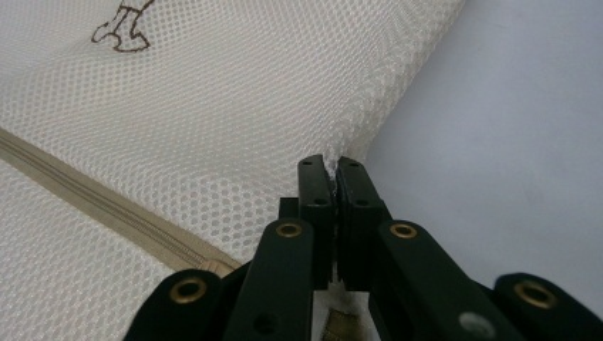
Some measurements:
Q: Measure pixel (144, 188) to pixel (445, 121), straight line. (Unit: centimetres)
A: approx. 14.2 cm
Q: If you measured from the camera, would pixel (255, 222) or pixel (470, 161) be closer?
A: pixel (255, 222)
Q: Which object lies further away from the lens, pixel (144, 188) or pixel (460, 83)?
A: pixel (460, 83)
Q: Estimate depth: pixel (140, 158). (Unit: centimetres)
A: approx. 15.3 cm
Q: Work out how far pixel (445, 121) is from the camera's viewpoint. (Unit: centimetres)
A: approx. 14.7 cm
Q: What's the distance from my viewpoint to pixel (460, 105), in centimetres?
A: approx. 15.0 cm
